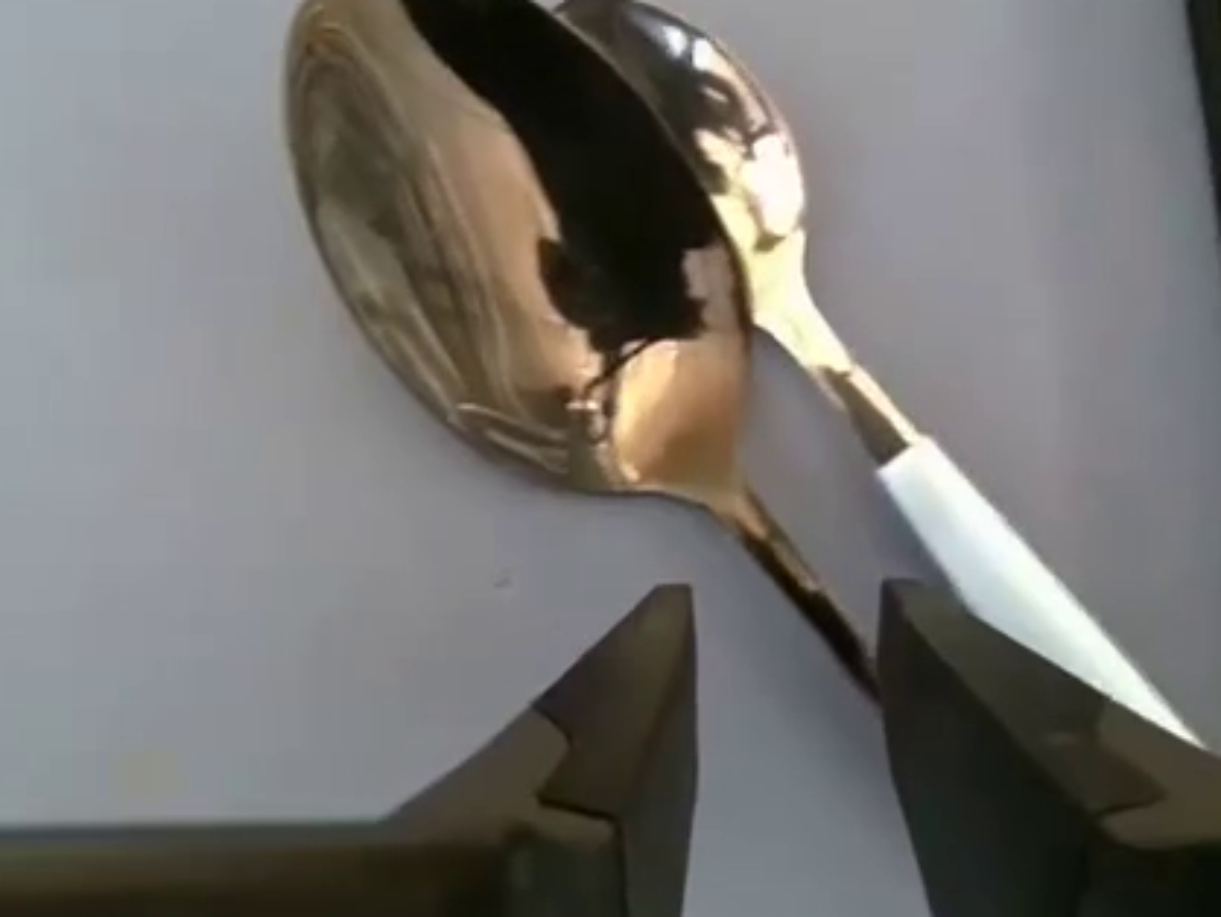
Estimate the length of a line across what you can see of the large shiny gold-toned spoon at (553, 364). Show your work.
Actual size: about 3.6 cm
Endpoints: (457, 431), (729, 243)
Size in the image = sqrt((729 - 457)^2 + (431 - 243)^2) = 331 px
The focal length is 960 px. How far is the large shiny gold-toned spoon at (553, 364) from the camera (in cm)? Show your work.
Depth = focal length * actual size / size in the image = 960 * 3.6 / 331 = 10.4 cm
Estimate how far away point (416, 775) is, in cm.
11.3
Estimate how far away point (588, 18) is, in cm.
10.7
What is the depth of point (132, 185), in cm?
11.5
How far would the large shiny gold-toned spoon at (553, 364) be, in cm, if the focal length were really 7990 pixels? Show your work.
Depth = focal length * actual size / size in the image = 7990 * 3.6 / 331 = 86.9 cm
